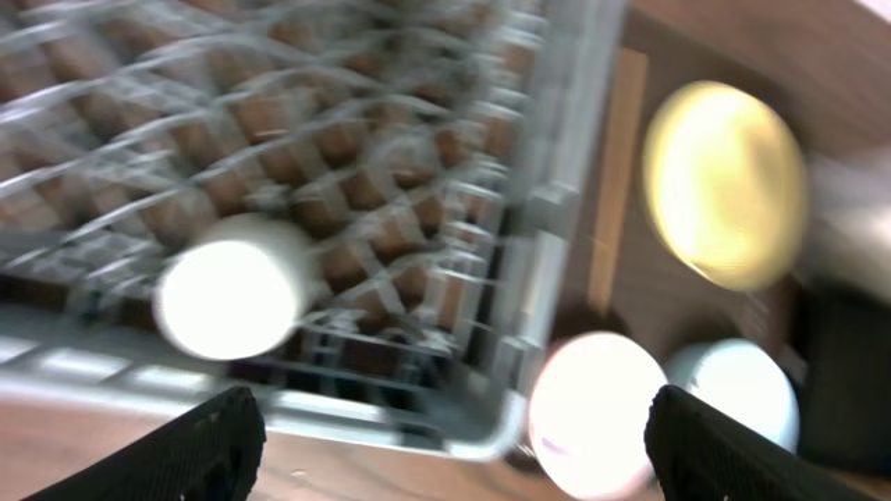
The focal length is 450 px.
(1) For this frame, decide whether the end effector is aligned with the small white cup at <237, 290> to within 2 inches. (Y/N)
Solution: N
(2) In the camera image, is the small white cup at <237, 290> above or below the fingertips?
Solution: above
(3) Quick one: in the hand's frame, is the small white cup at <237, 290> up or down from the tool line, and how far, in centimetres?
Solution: 3.5 down
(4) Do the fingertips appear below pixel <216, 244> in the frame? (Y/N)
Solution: Y
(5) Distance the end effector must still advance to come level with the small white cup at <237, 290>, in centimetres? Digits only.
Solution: 10.6
